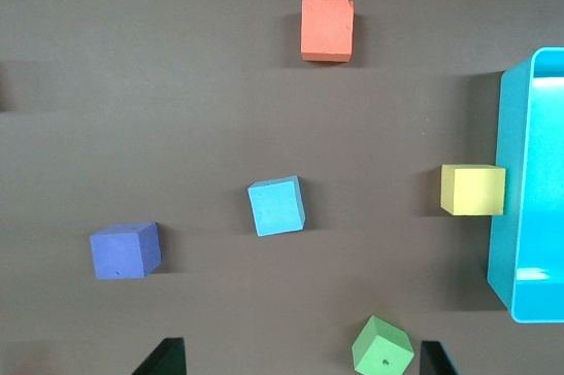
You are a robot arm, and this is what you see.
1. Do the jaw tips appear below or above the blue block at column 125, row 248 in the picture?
Below
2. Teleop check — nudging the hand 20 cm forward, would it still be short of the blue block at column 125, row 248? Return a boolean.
True
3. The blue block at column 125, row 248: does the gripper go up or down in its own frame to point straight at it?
Down
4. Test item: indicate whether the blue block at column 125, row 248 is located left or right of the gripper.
Left
